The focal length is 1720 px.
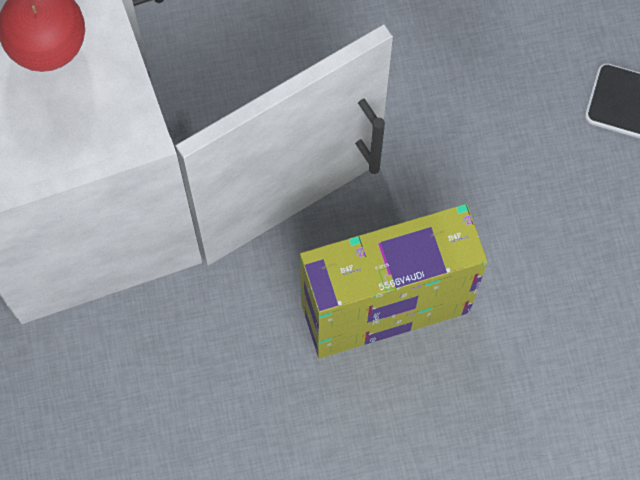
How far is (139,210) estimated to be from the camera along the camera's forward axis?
1.563 meters

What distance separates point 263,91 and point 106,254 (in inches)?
11.66

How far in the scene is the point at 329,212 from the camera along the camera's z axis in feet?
5.921

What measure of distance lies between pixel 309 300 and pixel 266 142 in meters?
0.178

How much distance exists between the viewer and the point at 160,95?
184.1 centimetres

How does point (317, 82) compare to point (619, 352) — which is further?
point (619, 352)

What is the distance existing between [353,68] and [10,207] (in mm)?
320

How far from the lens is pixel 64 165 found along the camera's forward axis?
145.5cm

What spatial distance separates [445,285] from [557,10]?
0.408 metres

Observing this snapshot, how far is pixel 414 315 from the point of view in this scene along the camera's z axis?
170.4 centimetres

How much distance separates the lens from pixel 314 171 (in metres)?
1.708

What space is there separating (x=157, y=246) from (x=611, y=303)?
47.4 centimetres

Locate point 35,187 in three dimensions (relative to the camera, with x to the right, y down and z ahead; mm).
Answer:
(-240, -44, 1449)

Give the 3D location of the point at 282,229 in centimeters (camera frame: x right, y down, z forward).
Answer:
(-3.9, -1.1, 179.9)

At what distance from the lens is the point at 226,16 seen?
1867 millimetres

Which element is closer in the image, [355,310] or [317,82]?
[317,82]

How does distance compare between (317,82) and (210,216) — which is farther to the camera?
(210,216)

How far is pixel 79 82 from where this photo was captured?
4.844 ft

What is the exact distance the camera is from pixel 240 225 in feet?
5.659

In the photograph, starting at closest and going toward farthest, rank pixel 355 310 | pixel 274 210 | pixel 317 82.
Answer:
pixel 317 82 < pixel 355 310 < pixel 274 210

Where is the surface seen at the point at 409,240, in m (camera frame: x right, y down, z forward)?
(0.083, 0.000, 1.589)

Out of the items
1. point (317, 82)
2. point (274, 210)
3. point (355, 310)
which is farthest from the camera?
point (274, 210)

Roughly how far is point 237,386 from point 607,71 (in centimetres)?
52.0
